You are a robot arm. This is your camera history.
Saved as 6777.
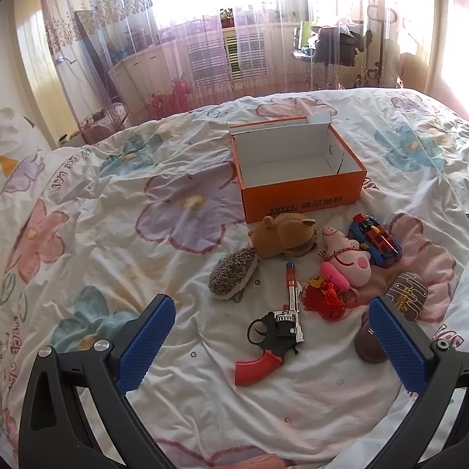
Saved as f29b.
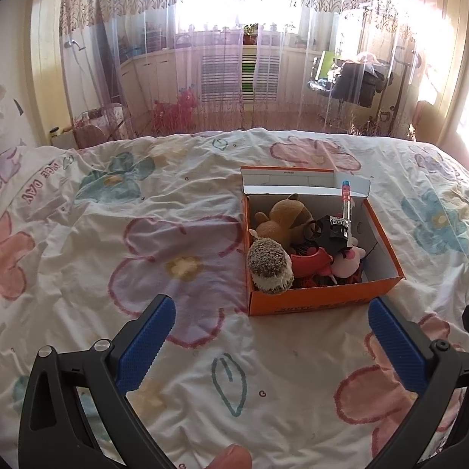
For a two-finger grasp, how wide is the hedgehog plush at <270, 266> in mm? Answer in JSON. {"answer_mm": 48}
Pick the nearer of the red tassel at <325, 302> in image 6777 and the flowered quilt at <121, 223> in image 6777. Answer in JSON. {"answer": "red tassel"}
